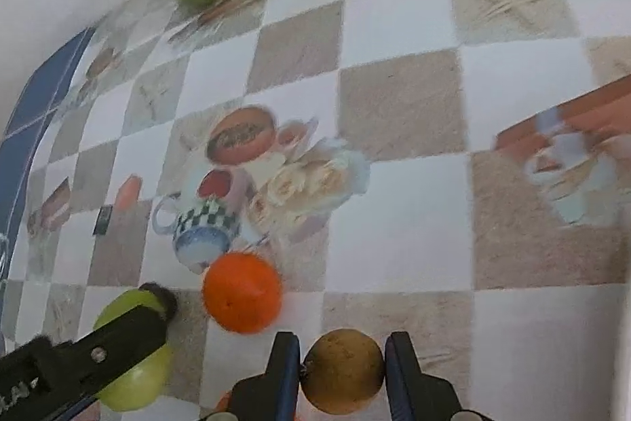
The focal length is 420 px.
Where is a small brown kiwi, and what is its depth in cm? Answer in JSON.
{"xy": [343, 371], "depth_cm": 11.6}
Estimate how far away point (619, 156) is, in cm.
14.7
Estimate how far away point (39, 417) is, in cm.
7.7
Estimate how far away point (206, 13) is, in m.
0.322
